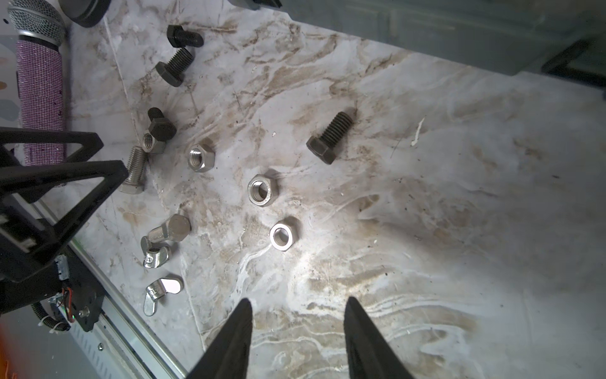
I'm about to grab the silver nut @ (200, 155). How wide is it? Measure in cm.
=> 2.7 cm
